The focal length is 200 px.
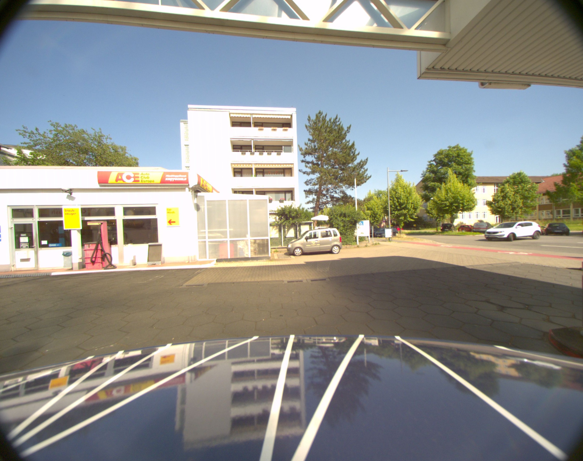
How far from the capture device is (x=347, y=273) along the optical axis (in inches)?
300

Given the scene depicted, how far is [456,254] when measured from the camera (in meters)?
11.2

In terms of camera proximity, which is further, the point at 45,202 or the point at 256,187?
the point at 256,187

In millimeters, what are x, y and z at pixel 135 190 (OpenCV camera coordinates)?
(-7135, -1915, 9276)

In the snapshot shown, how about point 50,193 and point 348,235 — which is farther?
point 348,235

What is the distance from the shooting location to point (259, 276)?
7.69 m

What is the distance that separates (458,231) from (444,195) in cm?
560

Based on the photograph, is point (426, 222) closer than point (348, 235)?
No

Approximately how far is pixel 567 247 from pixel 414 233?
20.6 meters

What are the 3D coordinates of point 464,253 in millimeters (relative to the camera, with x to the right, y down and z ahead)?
(9869, 1166, 11768)

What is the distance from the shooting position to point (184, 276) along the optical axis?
802cm

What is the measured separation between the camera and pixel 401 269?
26.0 ft

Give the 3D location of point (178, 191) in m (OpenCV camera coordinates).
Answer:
(-5.37, -1.93, 9.62)

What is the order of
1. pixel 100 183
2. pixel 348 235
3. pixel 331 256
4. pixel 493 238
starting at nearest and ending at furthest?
pixel 100 183, pixel 331 256, pixel 348 235, pixel 493 238

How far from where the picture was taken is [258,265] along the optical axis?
10.1 metres

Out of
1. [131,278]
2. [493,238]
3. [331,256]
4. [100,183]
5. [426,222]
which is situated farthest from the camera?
[426,222]

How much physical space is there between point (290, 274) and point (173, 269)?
5.31 m

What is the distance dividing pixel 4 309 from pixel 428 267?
495 inches

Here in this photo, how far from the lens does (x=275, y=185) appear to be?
874 inches

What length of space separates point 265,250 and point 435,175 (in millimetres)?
60026

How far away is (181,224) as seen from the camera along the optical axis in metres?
9.69

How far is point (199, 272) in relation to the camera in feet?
28.2

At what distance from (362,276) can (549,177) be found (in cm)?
9182
